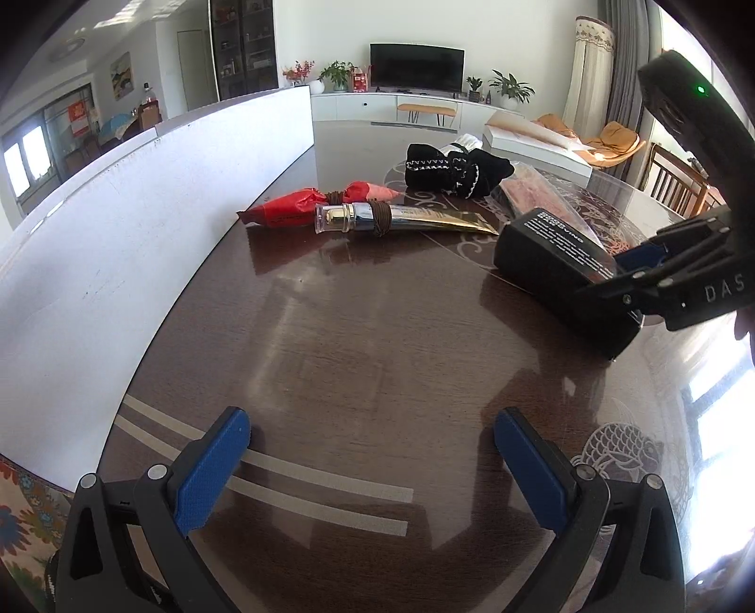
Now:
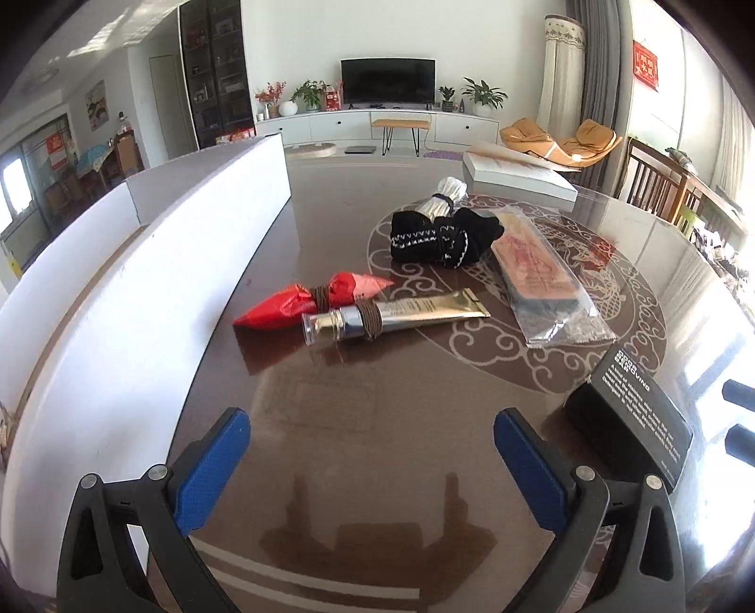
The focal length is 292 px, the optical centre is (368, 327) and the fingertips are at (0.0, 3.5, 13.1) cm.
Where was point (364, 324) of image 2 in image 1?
[374, 217]
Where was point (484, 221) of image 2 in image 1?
[495, 160]
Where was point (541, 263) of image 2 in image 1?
[550, 205]
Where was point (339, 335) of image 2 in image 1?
[349, 226]
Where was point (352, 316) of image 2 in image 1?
[363, 210]
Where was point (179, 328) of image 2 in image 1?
[193, 215]
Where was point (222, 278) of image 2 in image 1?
[241, 188]
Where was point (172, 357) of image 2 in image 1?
[182, 238]
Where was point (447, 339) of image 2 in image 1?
[455, 245]
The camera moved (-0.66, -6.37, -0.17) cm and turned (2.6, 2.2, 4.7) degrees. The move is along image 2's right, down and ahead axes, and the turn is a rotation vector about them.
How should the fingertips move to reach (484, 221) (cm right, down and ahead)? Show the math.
Same point in image 1: (495, 160)
Lens distortion: too large to triangulate
Depth by eye ≈ 24.9 cm
Right of the camera ≈ 11.0 cm
Down from the camera ≈ -10.0 cm
Offset = (right, down, depth) − fingertips = (11.0, -10.0, 24.9) − (0.0, 3.5, 13.1) = (11.0, -13.5, 11.8) cm
Between the fingers? no
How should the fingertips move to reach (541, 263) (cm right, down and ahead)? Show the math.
Same point in image 1: (550, 205)
Lens distortion: too large to triangulate
Depth by eye ≈ 25.0 cm
Right of the camera ≈ 17.2 cm
Down from the camera ≈ -6.4 cm
Offset = (right, down, depth) − fingertips = (17.2, -6.4, 25.0) − (0.0, 3.5, 13.1) = (17.2, -9.9, 11.9) cm
Between the fingers? no
